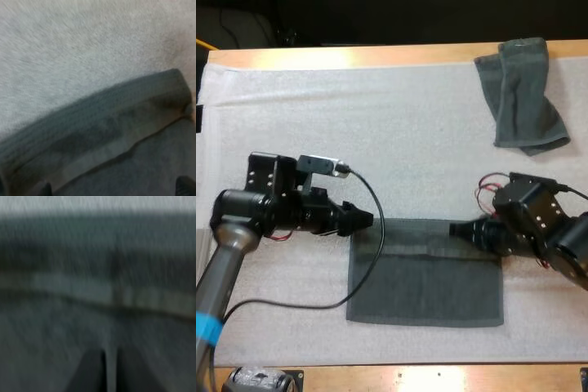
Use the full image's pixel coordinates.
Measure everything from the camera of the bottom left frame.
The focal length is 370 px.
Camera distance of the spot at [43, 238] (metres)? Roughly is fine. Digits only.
0.32

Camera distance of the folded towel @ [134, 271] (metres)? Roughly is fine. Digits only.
0.28

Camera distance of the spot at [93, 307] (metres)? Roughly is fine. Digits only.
0.30

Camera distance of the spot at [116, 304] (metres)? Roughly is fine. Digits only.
0.29

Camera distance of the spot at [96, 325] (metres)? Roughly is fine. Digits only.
0.30

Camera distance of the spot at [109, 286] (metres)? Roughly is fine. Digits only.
0.29

